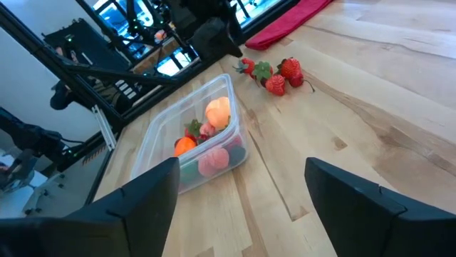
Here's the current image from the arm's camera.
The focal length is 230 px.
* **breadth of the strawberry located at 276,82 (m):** 0.029
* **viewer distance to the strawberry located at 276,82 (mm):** 366
